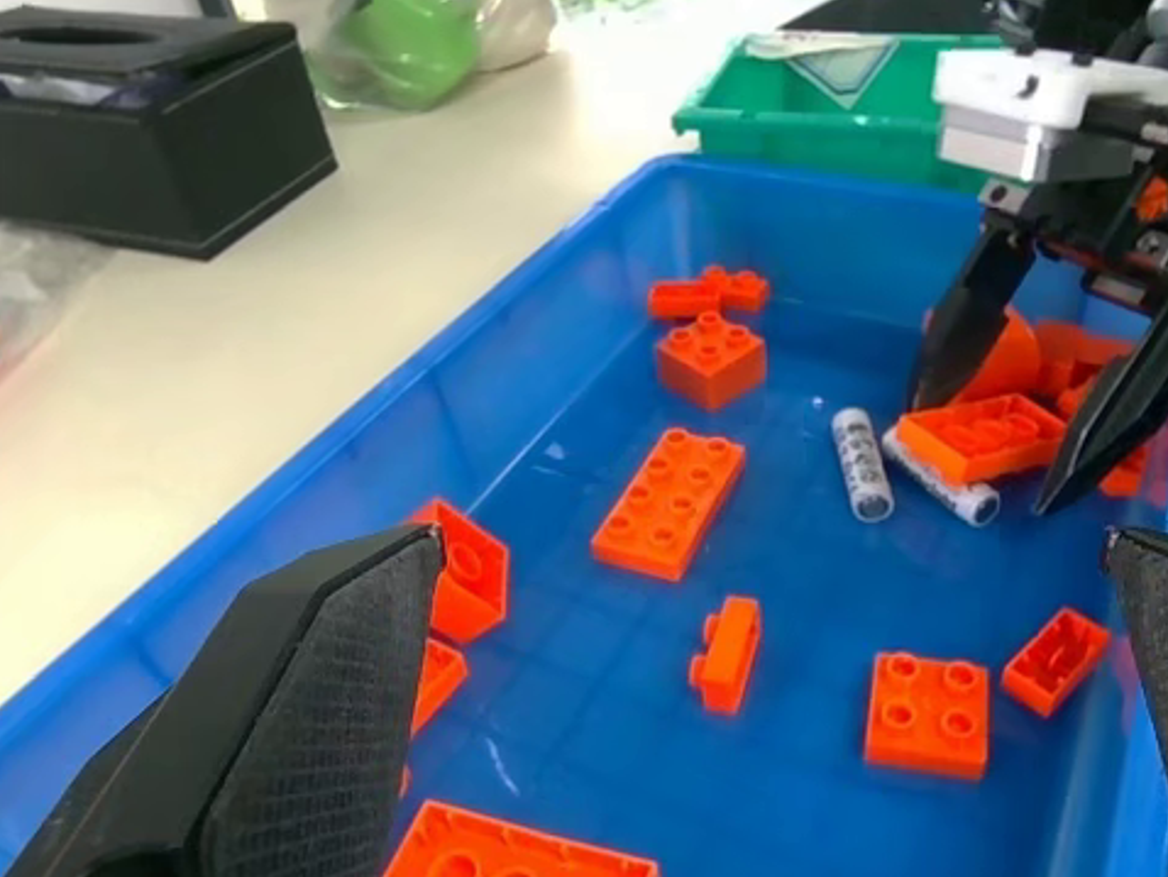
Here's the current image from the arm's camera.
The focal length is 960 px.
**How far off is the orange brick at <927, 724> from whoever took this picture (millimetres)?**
240 mm

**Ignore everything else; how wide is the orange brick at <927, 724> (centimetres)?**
2.9 cm

